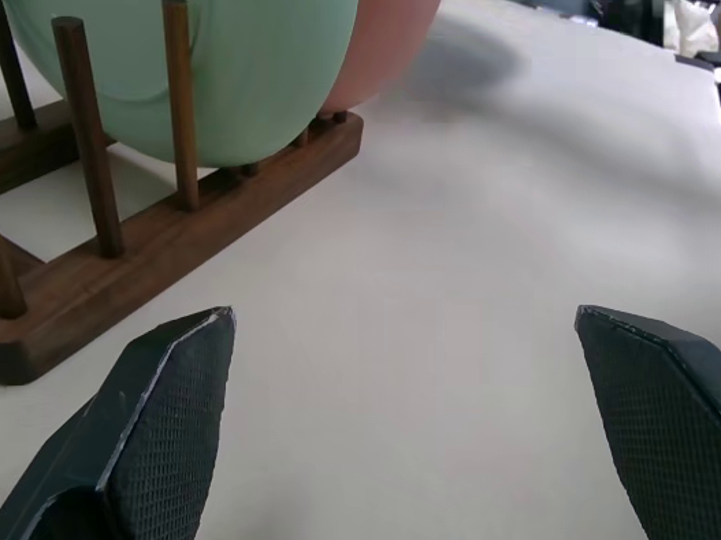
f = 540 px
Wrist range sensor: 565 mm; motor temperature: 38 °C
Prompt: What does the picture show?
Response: A gripper's two dark fingers are open over a pale surface, beside a dark wooden rack holding a mint-green dish and a pink one.

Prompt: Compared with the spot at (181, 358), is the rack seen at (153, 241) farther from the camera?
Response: Yes

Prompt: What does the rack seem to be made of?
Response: It seems to be made of dark brown wood.

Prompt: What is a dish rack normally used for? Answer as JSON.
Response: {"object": "dish rack", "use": "holding dishes upright for drying or storage"}

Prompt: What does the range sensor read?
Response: 565 mm

